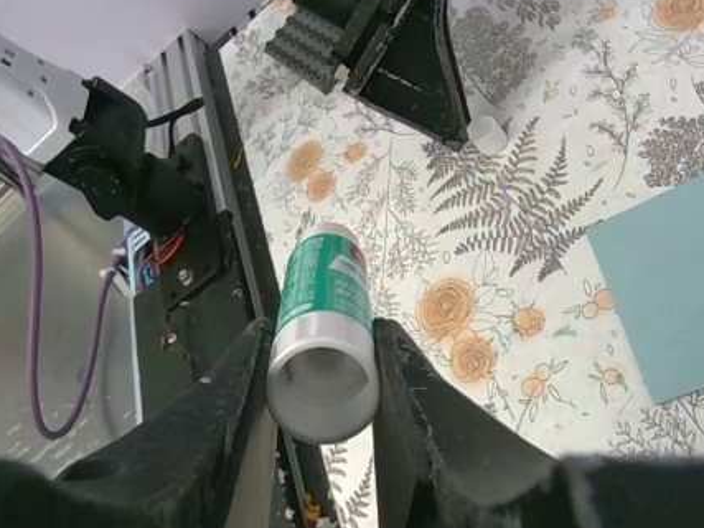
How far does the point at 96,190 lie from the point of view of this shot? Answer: 22.7 in
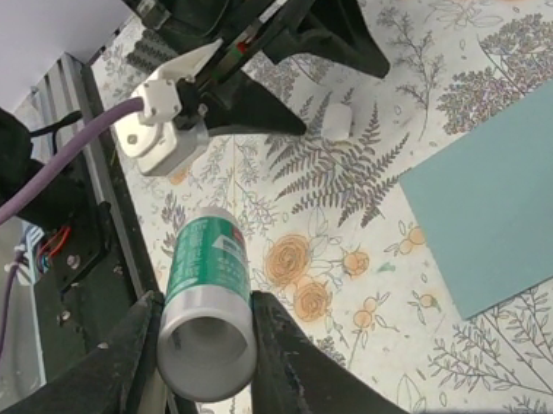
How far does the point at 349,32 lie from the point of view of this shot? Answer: 16.2 in
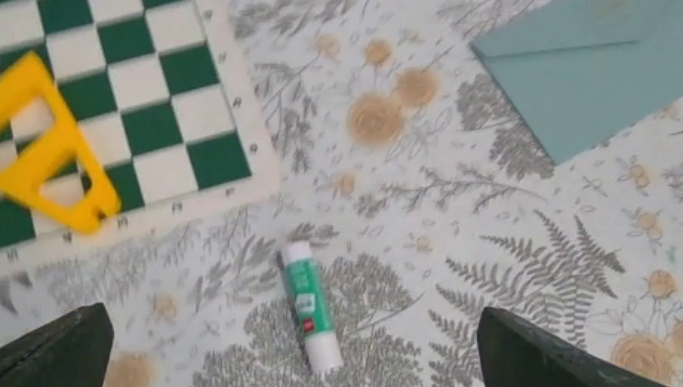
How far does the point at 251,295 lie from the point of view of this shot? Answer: 16.0 in
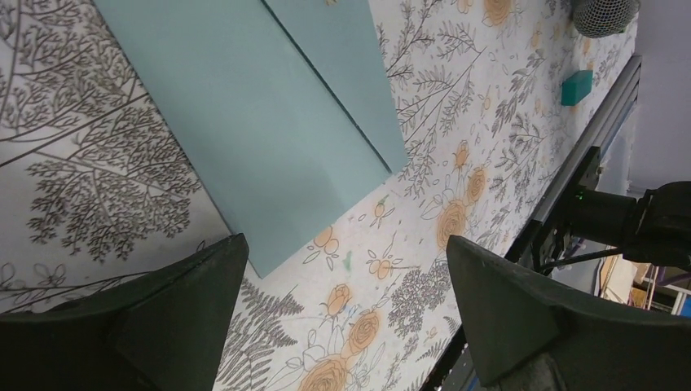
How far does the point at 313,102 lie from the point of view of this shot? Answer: 6.4 in
